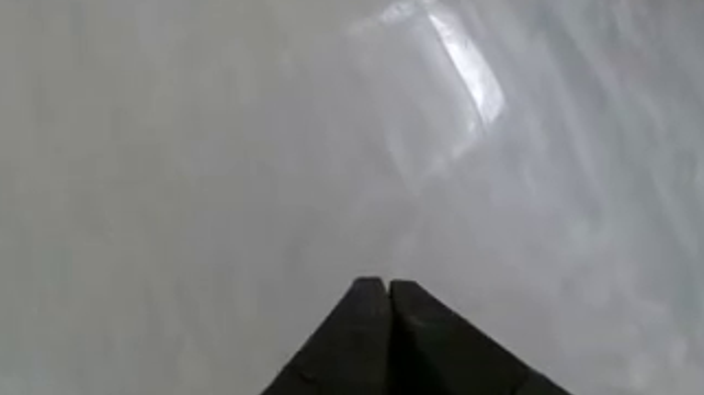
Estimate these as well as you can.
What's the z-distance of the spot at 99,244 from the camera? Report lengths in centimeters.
about 17.6 centimeters
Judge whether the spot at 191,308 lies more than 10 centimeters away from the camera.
yep
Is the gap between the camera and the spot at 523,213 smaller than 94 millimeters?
nope
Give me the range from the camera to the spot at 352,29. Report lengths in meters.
about 0.188 meters
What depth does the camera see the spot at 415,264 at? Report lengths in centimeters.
about 18.5 centimeters
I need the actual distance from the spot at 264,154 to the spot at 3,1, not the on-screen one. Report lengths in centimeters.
about 7.8 centimeters
